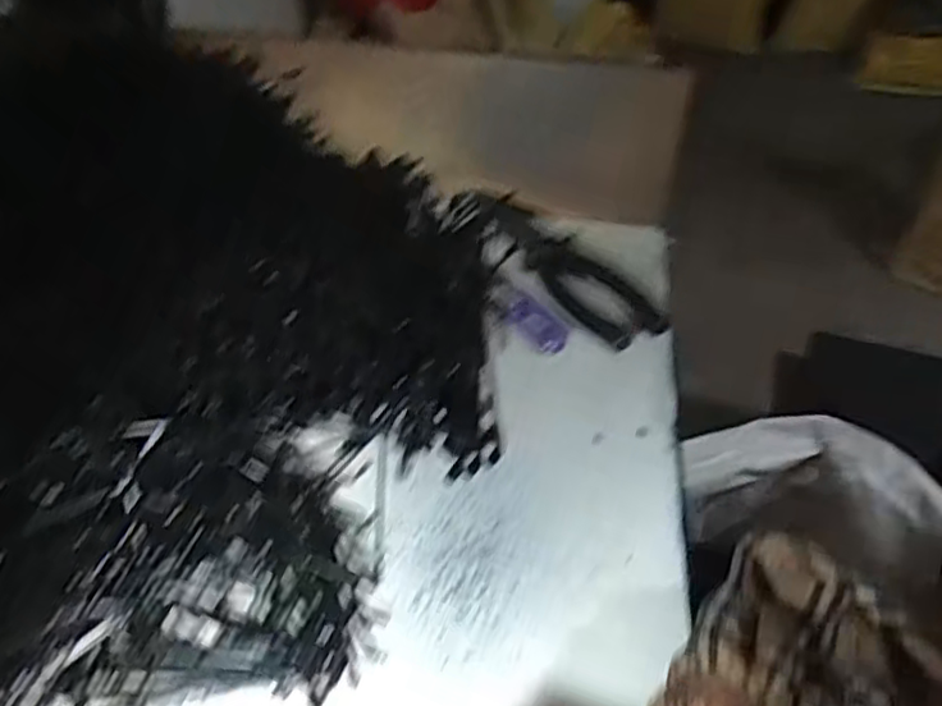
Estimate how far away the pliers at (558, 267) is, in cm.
51.4
